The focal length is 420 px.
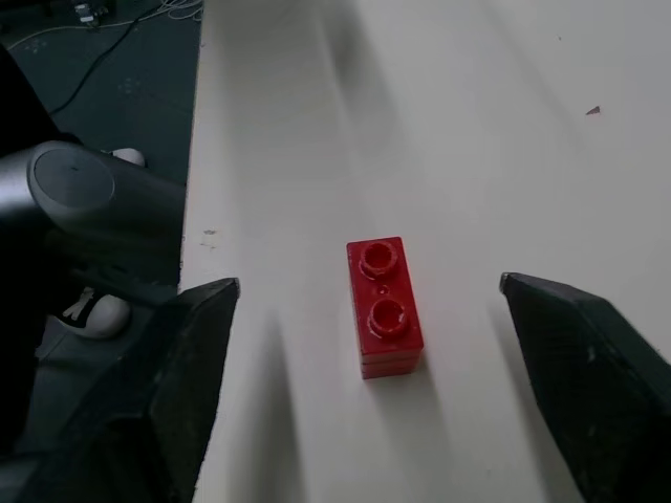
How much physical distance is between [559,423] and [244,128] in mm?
147

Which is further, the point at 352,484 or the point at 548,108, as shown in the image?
the point at 548,108

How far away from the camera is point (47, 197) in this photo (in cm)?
29.8

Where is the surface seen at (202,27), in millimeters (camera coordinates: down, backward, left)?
(-112, -202, 62)

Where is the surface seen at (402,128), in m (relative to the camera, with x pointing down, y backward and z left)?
(-0.050, -0.162, -0.029)

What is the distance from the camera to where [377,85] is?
175 millimetres

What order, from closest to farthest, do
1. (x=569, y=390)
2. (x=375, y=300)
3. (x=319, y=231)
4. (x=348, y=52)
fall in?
1. (x=569, y=390)
2. (x=375, y=300)
3. (x=319, y=231)
4. (x=348, y=52)

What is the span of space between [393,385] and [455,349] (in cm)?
2.1

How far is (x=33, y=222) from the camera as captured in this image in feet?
0.993

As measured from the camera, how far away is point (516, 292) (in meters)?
0.094

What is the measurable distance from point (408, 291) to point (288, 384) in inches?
1.78

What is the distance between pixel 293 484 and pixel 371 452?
22 mm

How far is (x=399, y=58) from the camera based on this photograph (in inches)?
7.15

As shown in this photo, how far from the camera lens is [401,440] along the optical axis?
0.110 metres

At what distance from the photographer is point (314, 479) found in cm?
10.7

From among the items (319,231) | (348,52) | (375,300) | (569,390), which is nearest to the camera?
(569,390)

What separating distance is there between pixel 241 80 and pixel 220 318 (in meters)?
0.133

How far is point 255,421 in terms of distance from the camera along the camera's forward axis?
115 mm

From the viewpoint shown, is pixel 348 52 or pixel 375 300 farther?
pixel 348 52

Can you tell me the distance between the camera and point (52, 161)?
0.302 m

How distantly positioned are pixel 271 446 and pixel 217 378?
1.57 inches

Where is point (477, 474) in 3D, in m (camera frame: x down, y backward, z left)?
(0.057, -0.105, -0.039)

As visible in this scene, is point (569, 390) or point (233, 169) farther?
point (233, 169)
